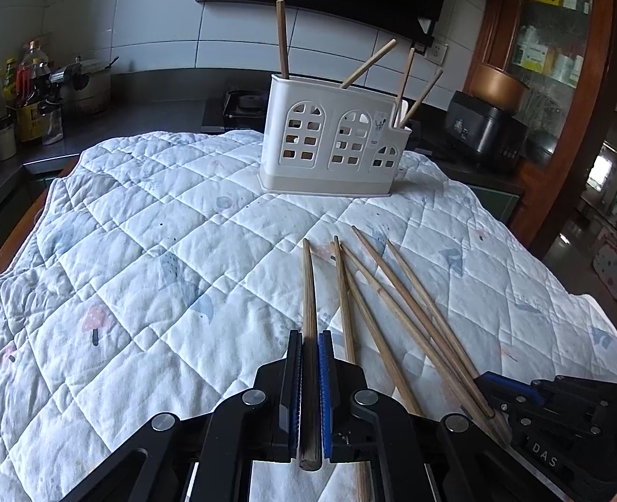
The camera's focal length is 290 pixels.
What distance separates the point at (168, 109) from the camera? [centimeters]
about 74.8 cm
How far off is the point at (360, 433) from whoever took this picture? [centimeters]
about 6.4 cm
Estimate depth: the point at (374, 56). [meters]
about 0.266 m
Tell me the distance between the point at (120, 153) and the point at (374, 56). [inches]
about 16.3 in
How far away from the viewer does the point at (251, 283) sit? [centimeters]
about 23.6 cm
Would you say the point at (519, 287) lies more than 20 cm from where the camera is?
yes
